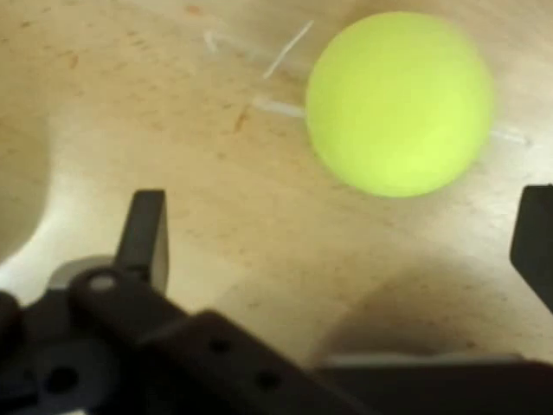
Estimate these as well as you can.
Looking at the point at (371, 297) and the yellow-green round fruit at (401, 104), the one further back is the point at (371, 297).
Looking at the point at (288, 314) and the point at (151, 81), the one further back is the point at (288, 314).
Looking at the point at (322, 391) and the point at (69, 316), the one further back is the point at (69, 316).
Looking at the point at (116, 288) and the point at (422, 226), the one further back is the point at (422, 226).
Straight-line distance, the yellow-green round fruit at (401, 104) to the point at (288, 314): 5.3 in.
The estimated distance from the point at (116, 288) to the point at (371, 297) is 7.3 in.
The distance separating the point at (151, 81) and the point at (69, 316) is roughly 5.6 in.
